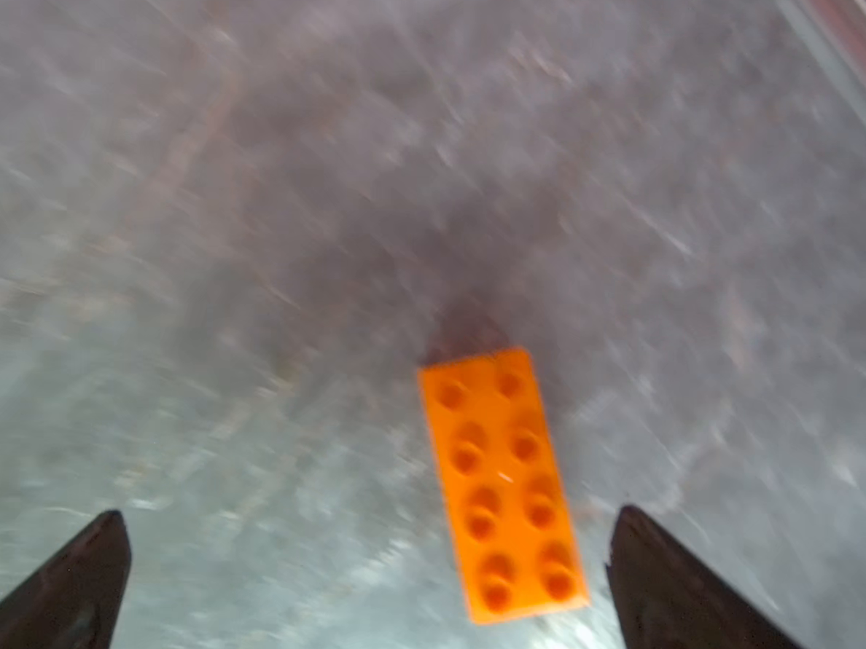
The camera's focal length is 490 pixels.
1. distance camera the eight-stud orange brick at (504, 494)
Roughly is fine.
around 134 mm
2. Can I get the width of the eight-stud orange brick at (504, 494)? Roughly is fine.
around 31 mm
